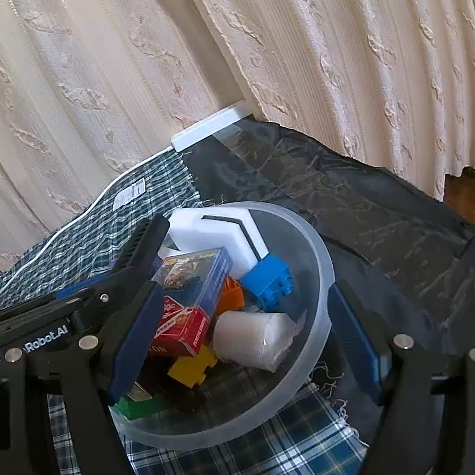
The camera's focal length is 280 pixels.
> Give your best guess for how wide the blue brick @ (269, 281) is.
~3.2 centimeters.
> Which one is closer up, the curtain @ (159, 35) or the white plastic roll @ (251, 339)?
The white plastic roll.
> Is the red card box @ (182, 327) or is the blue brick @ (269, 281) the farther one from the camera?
The blue brick.
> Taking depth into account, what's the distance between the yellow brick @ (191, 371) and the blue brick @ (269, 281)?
~8.2 centimeters.
